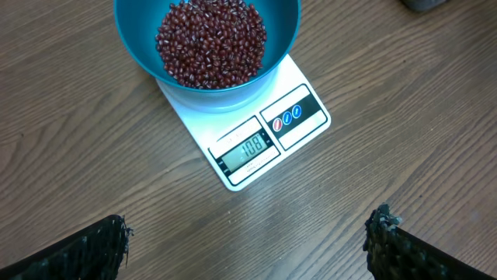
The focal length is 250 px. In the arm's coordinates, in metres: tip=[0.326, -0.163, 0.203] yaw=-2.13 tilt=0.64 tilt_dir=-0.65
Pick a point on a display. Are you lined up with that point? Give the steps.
Display: at (252, 146)
Where the gripper would land, going straight down: (236, 200)
Offset right in the image ≈ 0.017 m
Offset up in the image ≈ 0.063 m
Image right, in the arm's axes = (cos(yaw), sin(yaw)) = (cos(-2.13), sin(-2.13)) = (-0.531, -0.848)
Image up, in the arm's axes = (-sin(yaw), cos(yaw)) = (0.848, -0.531)
Move = offset right × image right + offset up × image up = 0.017 × (-0.531, -0.848) + 0.063 × (0.848, -0.531) = (0.044, -0.048) m
New position = tip + move = (0.326, -0.163) + (0.044, -0.048) = (0.370, -0.211) m
Length of the move = √(0.044² + (-0.048)²) = 0.065 m
Lined up (within 0.02 m)? 0.065 ≥ 0.02, so no
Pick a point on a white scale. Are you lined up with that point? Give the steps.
White scale: at (249, 125)
Where the gripper would land, going straight down: (236, 200)
Offset right in the image ≈ 0.013 m
Offset up in the image ≈ 0.086 m
Image right, in the arm's axes = (cos(yaw), sin(yaw)) = (cos(-2.13), sin(-2.13)) = (-0.531, -0.848)
Image up, in the arm's axes = (-sin(yaw), cos(yaw)) = (0.848, -0.531)
Move = offset right × image right + offset up × image up = 0.013 × (-0.531, -0.848) + 0.086 × (0.848, -0.531) = (0.066, -0.057) m
New position = tip + move = (0.326, -0.163) + (0.066, -0.057) = (0.392, -0.220) m
Length of the move = √(0.066² + (-0.057)²) = 0.087 m
Lined up (within 0.02 m)? 0.087 ≥ 0.02, so no
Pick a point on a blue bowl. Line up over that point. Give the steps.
Blue bowl: at (138, 14)
Where the gripper would land, going straight down: (236, 200)
Offset right in the image ≈ -0.100 m
Offset up in the image ≈ 0.181 m
Image right, in the arm's axes = (cos(yaw), sin(yaw)) = (cos(-2.13), sin(-2.13)) = (-0.531, -0.848)
Image up, in the arm's axes = (-sin(yaw), cos(yaw)) = (0.848, -0.531)
Move = offset right × image right + offset up × image up = -0.100 × (-0.531, -0.848) + 0.181 × (0.848, -0.531) = (0.207, -0.011) m
New position = tip + move = (0.326, -0.163) + (0.207, -0.011) = (0.533, -0.174) m
Length of the move = √(0.207² + (-0.011)²) = 0.207 m
Already lined up (within 0.02 m)? 0.207 ≥ 0.02, so no
